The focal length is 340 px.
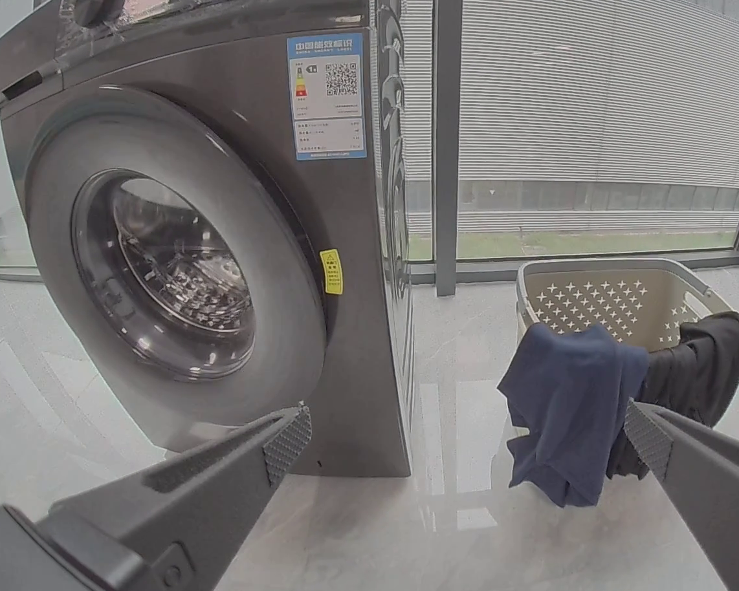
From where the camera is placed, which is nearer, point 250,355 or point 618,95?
point 250,355

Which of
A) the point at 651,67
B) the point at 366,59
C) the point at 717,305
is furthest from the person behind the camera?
the point at 651,67

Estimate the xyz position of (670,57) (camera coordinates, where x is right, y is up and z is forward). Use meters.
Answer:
(0.991, 0.809, 0.658)

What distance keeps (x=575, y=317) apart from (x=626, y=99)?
836 millimetres

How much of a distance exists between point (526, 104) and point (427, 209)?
47.4cm

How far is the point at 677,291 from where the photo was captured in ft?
1.640

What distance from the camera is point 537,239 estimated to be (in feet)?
3.703

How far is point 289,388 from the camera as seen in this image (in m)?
0.433

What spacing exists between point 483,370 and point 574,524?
1.397 ft

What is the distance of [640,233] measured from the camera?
1050mm

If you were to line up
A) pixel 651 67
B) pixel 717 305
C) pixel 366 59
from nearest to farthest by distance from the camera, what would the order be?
pixel 366 59 → pixel 717 305 → pixel 651 67

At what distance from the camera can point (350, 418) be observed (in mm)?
519

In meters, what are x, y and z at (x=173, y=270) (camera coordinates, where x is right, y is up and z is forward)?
(-0.296, 0.029, 0.494)

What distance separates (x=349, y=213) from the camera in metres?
0.327

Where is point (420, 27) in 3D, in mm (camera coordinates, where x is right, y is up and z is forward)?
(101, 733, 746)

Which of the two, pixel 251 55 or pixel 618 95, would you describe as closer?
pixel 251 55

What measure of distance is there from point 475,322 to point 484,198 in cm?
42.8

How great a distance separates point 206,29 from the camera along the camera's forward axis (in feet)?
0.794

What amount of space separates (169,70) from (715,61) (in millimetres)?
1600

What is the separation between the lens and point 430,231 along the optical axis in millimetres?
1104

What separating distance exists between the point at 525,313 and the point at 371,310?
0.835 feet

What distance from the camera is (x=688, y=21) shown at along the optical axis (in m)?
0.563
